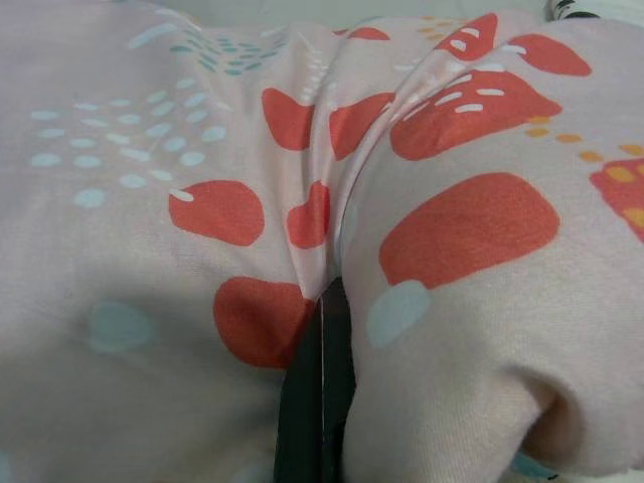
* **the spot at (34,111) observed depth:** 12.1 cm
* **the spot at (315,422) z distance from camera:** 6.7 cm
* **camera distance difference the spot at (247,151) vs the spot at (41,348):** 3.5 cm
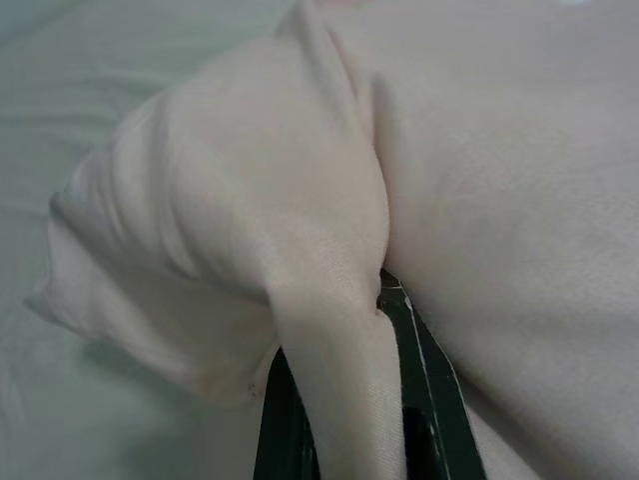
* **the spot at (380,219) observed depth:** 8.6 cm
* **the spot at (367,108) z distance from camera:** 10.7 cm
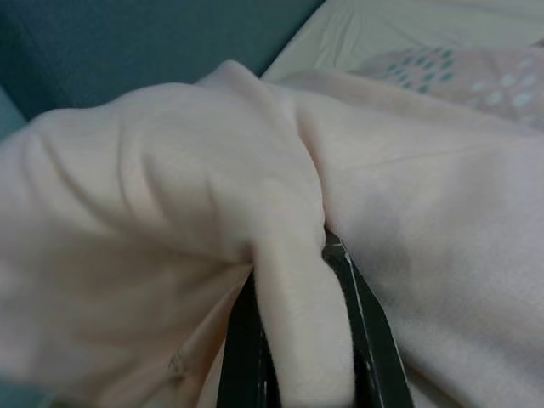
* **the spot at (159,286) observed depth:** 11.4 cm
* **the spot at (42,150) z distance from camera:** 10.4 cm
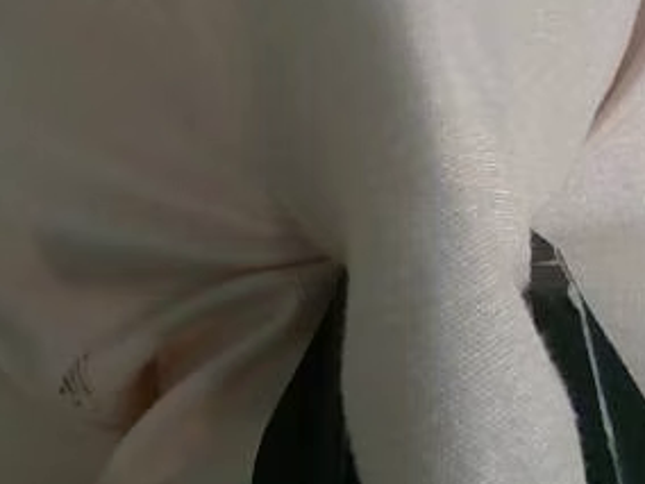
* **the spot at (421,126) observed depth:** 6.4 cm
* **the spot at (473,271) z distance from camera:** 6.5 cm
